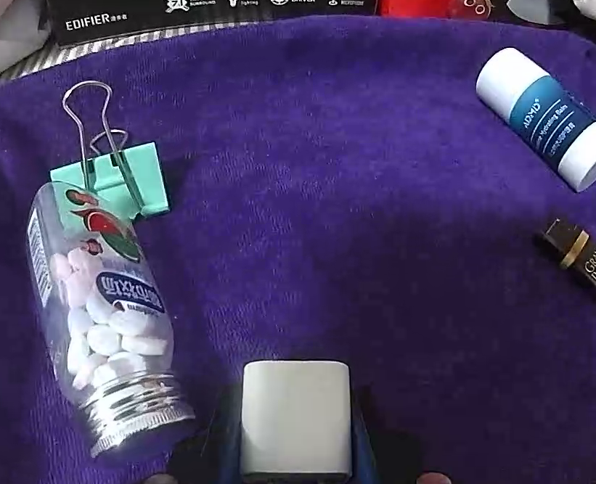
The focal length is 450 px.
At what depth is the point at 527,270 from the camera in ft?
0.53

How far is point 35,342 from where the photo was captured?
0.13 m

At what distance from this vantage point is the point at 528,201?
0.597 feet

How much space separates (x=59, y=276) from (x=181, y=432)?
53mm

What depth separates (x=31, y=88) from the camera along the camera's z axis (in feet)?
0.54

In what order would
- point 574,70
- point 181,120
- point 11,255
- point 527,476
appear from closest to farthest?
point 527,476, point 11,255, point 181,120, point 574,70

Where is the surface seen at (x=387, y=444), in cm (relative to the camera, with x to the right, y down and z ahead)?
(2.0, 4.3, 8.8)

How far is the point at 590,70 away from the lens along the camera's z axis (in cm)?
21.5

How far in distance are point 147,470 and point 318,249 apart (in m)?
0.09

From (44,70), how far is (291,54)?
0.11m

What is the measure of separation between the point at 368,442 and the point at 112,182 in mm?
123

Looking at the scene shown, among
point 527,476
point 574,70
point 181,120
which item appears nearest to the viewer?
point 527,476

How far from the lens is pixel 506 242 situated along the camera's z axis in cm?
16.8

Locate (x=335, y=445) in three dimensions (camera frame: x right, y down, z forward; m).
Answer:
(0.009, 0.048, 0.097)

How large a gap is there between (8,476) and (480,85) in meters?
0.26

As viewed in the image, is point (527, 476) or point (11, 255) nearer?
point (527, 476)

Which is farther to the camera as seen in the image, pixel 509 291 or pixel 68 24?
pixel 68 24

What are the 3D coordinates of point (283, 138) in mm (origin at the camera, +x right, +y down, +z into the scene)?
(-6, -45, 190)

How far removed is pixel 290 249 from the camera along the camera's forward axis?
157 mm

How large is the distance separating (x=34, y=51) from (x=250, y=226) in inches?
8.52

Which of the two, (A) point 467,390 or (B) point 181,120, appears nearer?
(A) point 467,390

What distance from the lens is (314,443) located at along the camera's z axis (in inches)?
3.81

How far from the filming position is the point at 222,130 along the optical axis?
7.48 inches
